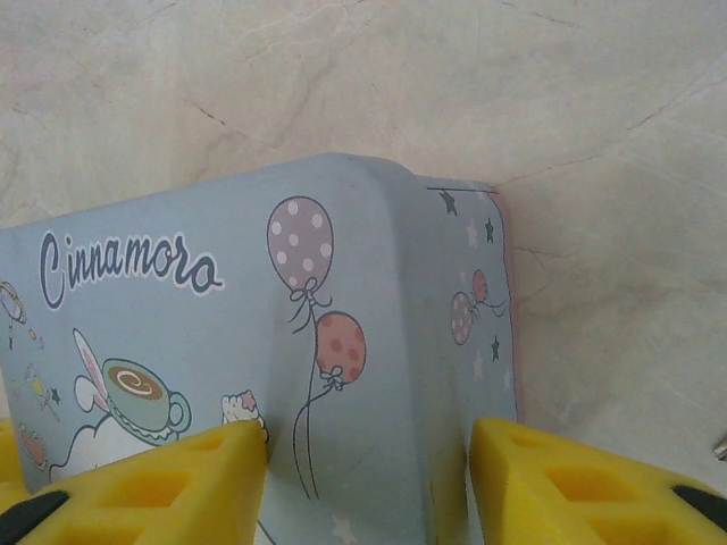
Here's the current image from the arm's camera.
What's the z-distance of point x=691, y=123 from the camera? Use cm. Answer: 10.7 centimetres from the camera.
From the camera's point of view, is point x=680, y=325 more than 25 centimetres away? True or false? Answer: False.
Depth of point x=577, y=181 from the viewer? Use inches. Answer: I'd say 4.8 inches.
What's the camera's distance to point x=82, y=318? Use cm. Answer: It's about 12.6 centimetres away.
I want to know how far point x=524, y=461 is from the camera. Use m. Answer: Roughly 0.071 metres.
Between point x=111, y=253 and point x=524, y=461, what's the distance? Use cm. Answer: Around 10.4 centimetres, point to point.
